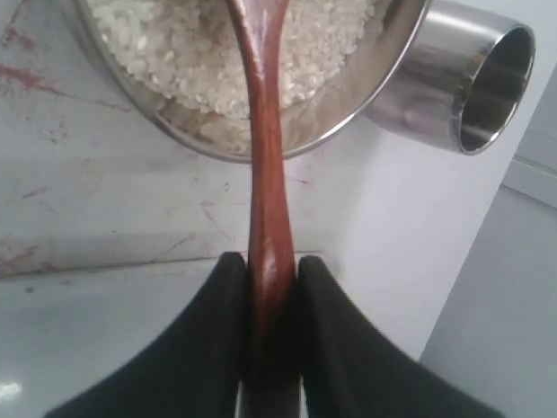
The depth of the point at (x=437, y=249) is forty-seven centimetres.
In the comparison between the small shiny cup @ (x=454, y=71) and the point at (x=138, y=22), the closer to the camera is the point at (x=138, y=22).
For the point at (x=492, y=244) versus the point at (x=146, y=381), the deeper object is the point at (x=492, y=244).
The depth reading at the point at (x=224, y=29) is fourteen centimetres.
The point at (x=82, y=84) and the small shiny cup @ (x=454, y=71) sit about sixteen centimetres from each other.
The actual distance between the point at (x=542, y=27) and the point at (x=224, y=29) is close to forty-two centimetres.
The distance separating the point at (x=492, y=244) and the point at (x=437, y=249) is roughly fifty-four centimetres.
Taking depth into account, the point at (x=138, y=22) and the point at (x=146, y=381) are ten centimetres apart.
